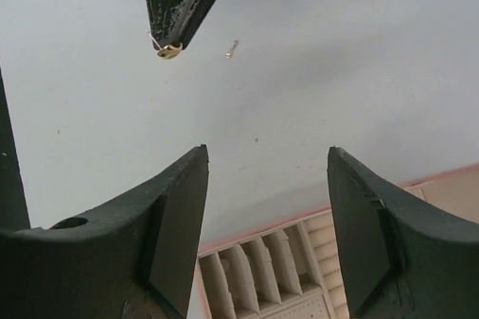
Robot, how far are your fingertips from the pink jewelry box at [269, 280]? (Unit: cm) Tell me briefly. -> That's about 21.6 centimetres.
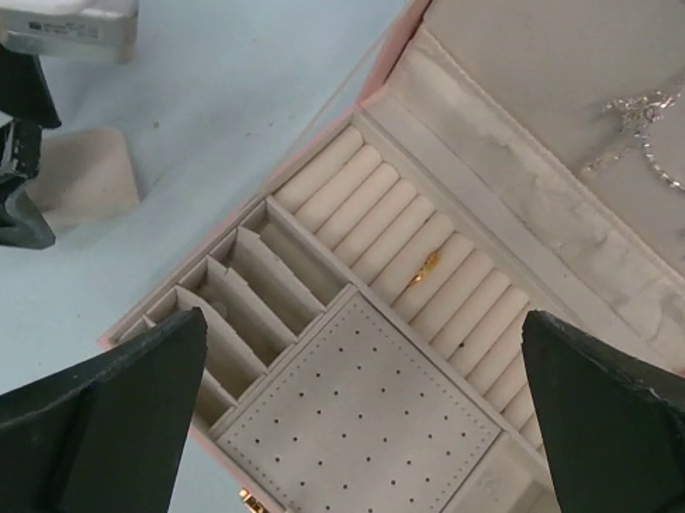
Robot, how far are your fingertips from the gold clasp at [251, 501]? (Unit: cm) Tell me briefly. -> That's about 15.6 centimetres.
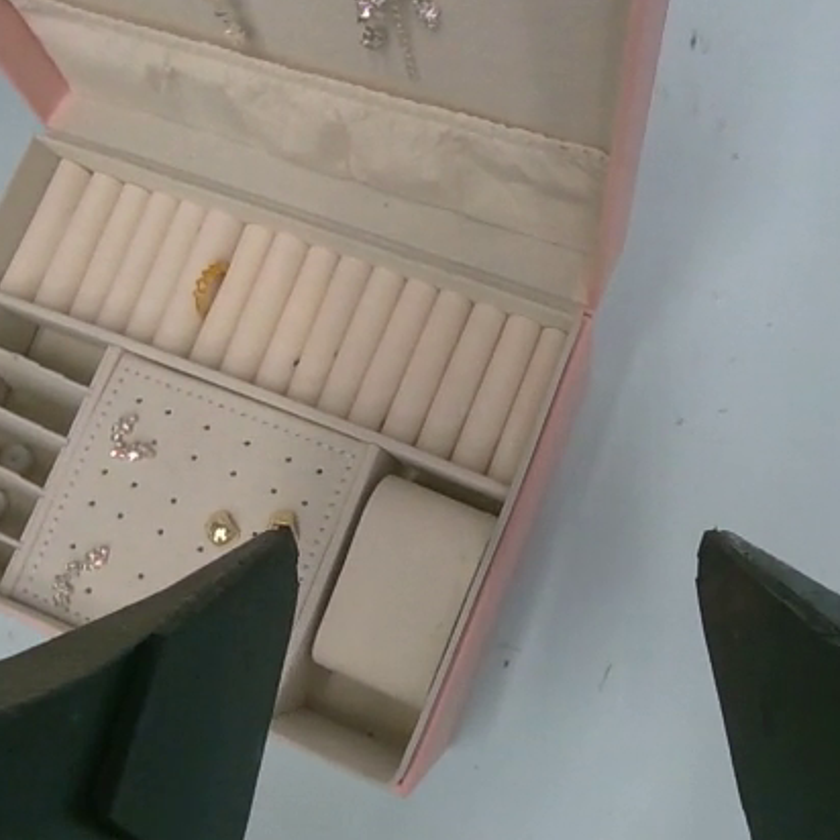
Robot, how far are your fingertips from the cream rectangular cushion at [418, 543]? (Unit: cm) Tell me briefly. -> That's about 11.5 centimetres.
